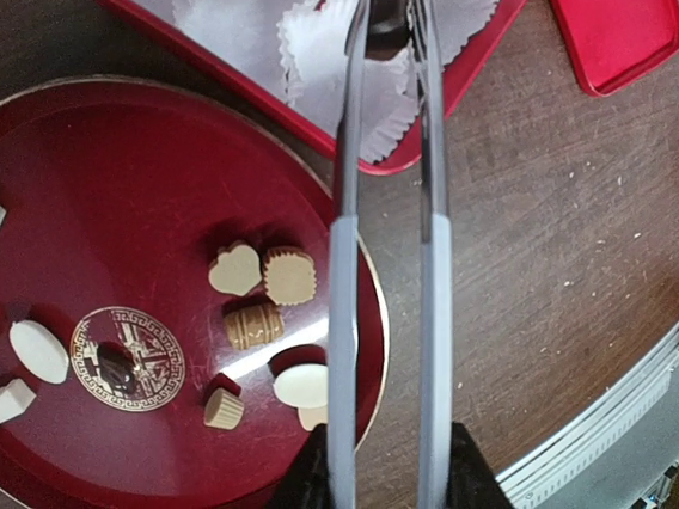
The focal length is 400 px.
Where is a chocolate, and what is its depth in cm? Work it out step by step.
Pixel: (289, 275)
Endpoints: (287, 246), (292, 305)
Span in the image = sqrt((292 - 287)^2 + (305 - 246)^2) = 59 px
Real span ≈ 3.0 cm
Depth = focal length * real span / span in the image = 400 * 3.0 / 59 = 20.3 cm
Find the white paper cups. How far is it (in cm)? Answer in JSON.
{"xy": [230, 7], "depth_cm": 14.8}
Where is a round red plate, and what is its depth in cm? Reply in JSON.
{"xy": [134, 198], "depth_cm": 17.3}
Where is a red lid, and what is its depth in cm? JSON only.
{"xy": [618, 7], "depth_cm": 26.3}
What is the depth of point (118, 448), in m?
0.198
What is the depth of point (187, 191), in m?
0.183
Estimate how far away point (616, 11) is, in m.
0.262
